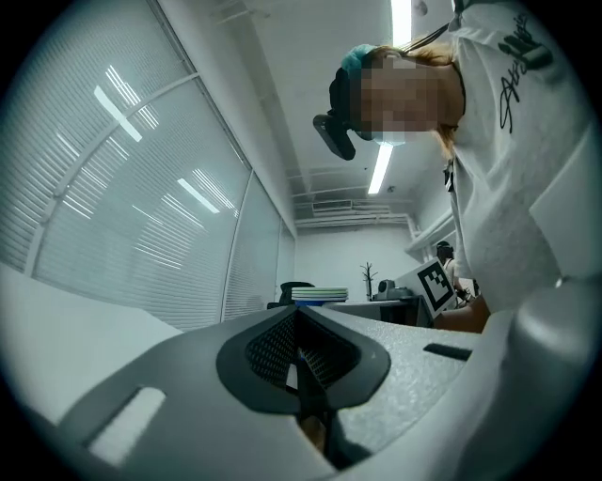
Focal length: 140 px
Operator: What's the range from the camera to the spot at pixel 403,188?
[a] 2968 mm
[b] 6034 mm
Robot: a
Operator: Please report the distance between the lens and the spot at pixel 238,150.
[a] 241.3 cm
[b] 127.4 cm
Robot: b
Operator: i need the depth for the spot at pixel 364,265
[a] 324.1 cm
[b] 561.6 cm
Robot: a
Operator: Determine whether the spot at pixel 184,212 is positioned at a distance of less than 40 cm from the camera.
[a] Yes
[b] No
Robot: b
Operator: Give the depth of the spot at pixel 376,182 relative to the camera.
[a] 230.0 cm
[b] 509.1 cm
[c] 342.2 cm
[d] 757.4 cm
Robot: a
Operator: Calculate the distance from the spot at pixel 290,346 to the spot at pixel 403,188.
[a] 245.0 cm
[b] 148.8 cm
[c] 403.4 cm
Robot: c
